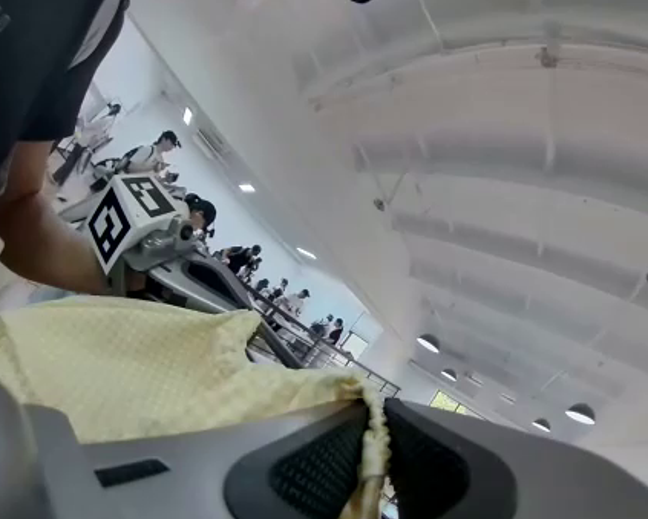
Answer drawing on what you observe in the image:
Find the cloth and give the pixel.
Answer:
(152, 360)

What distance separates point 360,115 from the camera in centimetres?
285.9

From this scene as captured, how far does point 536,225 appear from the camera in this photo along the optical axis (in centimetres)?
209.8

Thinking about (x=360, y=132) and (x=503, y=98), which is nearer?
(x=503, y=98)

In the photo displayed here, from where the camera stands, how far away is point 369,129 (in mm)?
2958

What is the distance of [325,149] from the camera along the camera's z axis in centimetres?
381.3

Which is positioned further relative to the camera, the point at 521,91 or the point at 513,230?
the point at 513,230

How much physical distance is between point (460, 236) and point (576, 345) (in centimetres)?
304.7

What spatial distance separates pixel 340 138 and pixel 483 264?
10.093ft

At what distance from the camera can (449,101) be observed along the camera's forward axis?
6.293 feet

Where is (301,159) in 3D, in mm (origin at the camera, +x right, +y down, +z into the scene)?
(-414, -1631, 3787)

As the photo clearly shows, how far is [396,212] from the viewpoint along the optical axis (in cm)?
407.8

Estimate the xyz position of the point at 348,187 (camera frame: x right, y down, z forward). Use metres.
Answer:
(0.428, -1.358, 4.306)

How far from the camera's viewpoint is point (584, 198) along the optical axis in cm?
138.4

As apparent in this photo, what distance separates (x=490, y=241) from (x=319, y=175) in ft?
9.879

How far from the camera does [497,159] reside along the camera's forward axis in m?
1.981

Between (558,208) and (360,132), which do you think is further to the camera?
(360,132)

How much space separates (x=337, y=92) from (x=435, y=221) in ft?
7.903
